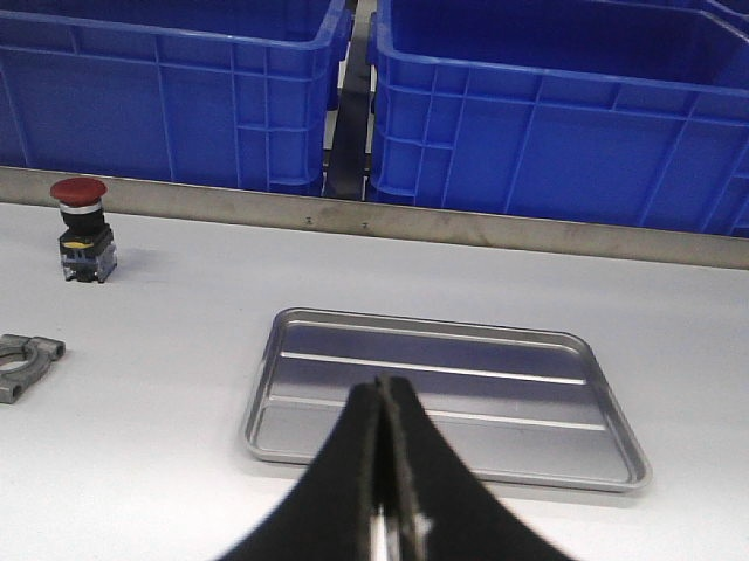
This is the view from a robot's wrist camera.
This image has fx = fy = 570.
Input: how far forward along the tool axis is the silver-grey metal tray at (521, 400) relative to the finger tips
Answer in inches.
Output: around 9.3 in
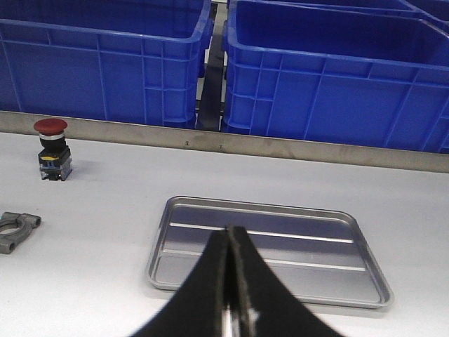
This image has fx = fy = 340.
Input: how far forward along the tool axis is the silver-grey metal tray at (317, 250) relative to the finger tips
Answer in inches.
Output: around 9.2 in
